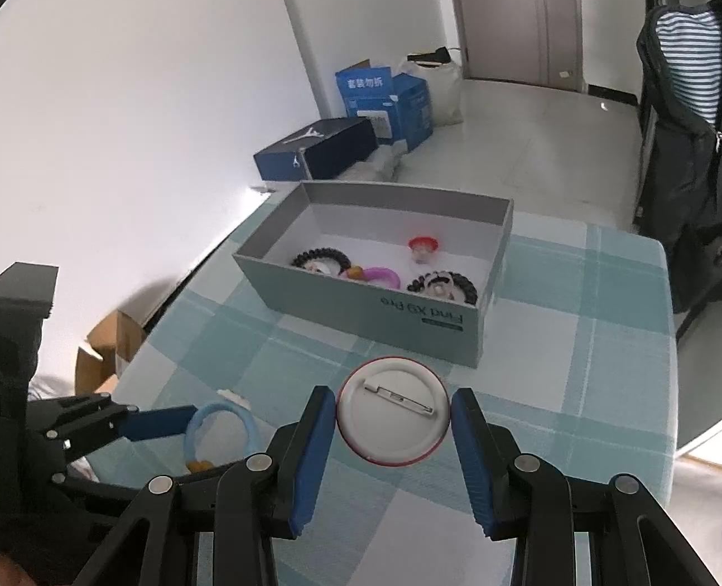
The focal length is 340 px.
1. closer one? the point at [484, 117] / the point at [166, 405]
The point at [166, 405].
2. From where this photo was taken, how far away is the point at [184, 154]? I need it in meters.
0.888 m.
3. Which is farther out, the point at [268, 200] or the point at [604, 268]?
The point at [268, 200].
4. Camera distance of the point at [402, 154]? I need it in meters.
1.283 m.
5. I need the actual distance from the point at [402, 154] to the point at [166, 405], not the on-screen one. I need it in meters.
1.262 m.
